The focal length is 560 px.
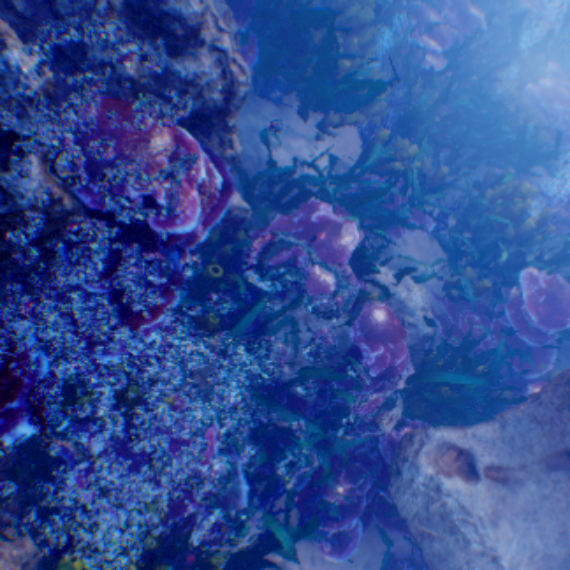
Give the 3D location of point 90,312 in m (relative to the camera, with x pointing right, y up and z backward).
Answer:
(-1.05, -0.18, -3.46)

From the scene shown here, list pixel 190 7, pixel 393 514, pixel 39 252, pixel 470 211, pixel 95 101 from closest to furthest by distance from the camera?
1. pixel 39 252
2. pixel 95 101
3. pixel 190 7
4. pixel 393 514
5. pixel 470 211

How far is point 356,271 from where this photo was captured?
257 inches

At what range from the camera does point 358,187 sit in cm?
706

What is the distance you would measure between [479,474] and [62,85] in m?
4.67

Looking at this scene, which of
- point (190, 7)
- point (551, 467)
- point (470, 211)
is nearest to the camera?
point (190, 7)

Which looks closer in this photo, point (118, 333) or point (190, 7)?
point (118, 333)

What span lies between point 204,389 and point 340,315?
1.73 metres

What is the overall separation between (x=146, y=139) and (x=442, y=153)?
679cm

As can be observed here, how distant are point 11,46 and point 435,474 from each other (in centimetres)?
445

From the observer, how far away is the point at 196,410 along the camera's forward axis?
435 cm

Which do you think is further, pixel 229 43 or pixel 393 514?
pixel 393 514

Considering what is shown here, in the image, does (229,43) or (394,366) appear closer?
(229,43)

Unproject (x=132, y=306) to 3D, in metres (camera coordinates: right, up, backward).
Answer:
(-0.88, -0.16, -3.66)

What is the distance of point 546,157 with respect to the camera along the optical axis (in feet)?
30.4

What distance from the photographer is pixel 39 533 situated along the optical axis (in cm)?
408

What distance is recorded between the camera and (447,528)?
5.13m

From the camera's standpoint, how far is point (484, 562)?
4975 millimetres

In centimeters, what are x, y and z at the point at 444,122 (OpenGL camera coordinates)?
(272, 269, -952)

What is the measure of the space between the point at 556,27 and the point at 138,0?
41.0 ft

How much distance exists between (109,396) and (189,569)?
4.86 feet

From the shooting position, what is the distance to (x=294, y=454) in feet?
17.7

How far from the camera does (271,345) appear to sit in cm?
569
